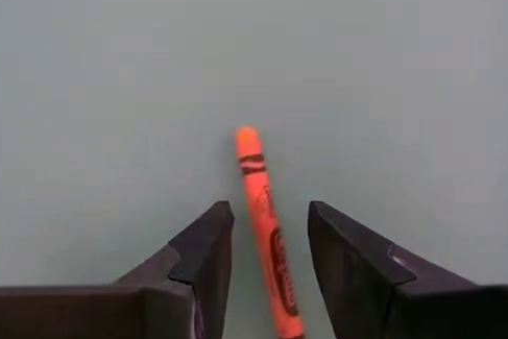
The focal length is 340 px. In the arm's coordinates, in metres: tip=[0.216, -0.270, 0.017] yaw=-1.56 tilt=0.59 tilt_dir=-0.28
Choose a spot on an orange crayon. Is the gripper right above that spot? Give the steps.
Orange crayon: pixel (248, 145)
Where the gripper would land: (270, 218)
Offset right in the image ≈ -0.010 m
Offset up in the image ≈ 0.021 m
Image right, in the arm's axes = (cos(yaw), sin(yaw)) = (cos(-1.56), sin(-1.56)) = (0.011, -1.000)
Image up, in the arm's axes = (-sin(yaw), cos(yaw)) = (1.000, 0.011)
Move = offset right * image right + offset up * image up = -0.010 * (0.011, -1.000) + 0.021 * (1.000, 0.011) = (0.021, 0.010) m
Target = tip + move = (0.216, -0.270) + (0.021, 0.010) = (0.237, -0.260) m
Distance to move = sqrt(0.021^2 + 0.010^2) = 0.023 m
Lined up (within 0.02 m)? 0.023 >= 0.02, so no
